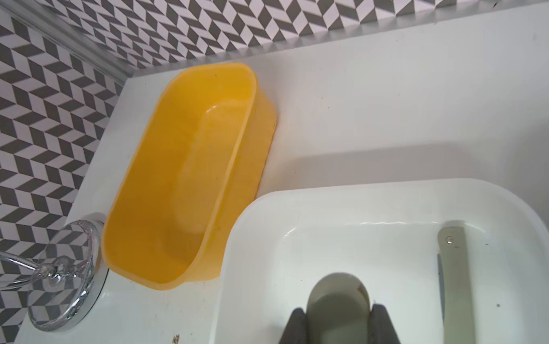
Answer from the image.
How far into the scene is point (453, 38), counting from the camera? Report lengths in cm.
27.6cm.
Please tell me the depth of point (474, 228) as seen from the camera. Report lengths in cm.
20.5cm.
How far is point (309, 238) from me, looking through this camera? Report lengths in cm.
27.7cm.
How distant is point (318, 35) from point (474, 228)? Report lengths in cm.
30.5cm.
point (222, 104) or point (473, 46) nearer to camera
Point (473, 46).
